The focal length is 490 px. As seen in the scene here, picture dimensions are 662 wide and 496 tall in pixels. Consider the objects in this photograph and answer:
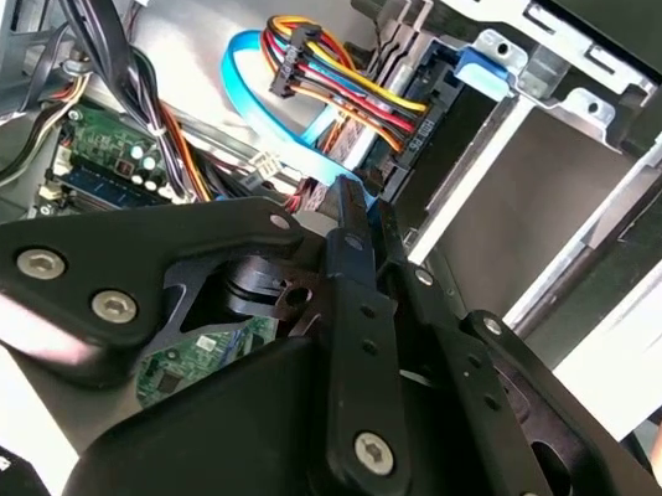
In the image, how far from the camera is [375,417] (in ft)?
0.23

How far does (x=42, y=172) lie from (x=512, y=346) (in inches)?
12.85

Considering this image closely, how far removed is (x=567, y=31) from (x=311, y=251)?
9.5 centimetres

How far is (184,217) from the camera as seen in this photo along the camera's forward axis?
9.6 cm

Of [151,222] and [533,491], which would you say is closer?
[533,491]

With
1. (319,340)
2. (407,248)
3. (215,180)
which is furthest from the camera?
(215,180)

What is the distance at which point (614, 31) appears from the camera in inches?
5.24

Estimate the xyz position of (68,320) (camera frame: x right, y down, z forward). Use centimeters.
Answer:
(-3.5, 1.0, 6.4)

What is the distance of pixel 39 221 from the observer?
0.08 meters

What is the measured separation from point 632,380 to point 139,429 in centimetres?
45.7

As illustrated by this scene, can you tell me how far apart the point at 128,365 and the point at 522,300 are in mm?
148

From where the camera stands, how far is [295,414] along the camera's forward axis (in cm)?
7.3

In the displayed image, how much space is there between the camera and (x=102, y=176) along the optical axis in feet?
1.02

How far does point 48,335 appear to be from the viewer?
0.06 meters

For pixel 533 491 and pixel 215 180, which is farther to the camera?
pixel 215 180

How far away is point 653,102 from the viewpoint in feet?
0.48

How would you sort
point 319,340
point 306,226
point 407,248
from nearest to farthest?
1. point 319,340
2. point 306,226
3. point 407,248

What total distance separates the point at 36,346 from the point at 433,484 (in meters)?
0.06

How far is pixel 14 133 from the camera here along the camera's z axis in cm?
31.4

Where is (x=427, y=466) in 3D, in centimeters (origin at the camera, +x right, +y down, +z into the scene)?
(1.5, 3.3, 7.5)

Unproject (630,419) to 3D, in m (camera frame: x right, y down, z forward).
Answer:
(0.265, 0.152, 0.435)

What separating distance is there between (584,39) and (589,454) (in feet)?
0.36

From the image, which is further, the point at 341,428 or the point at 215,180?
the point at 215,180
